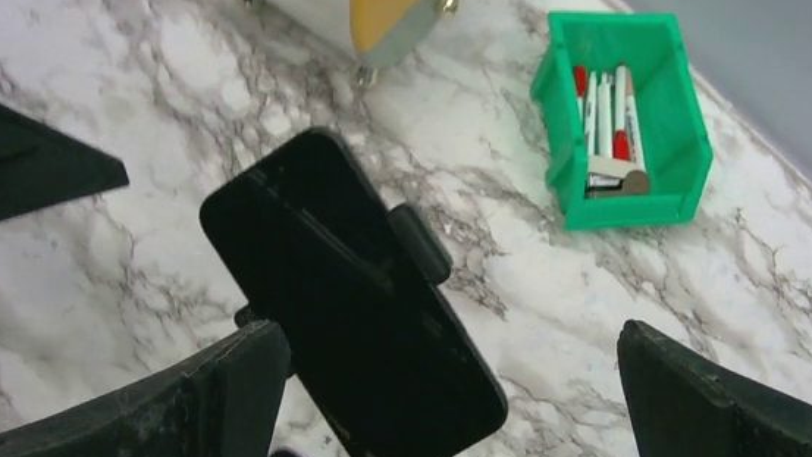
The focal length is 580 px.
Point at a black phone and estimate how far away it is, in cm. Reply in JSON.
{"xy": [386, 360], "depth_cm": 23.6}
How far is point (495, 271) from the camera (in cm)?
49.2
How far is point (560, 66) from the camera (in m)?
0.471
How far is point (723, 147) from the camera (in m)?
0.576
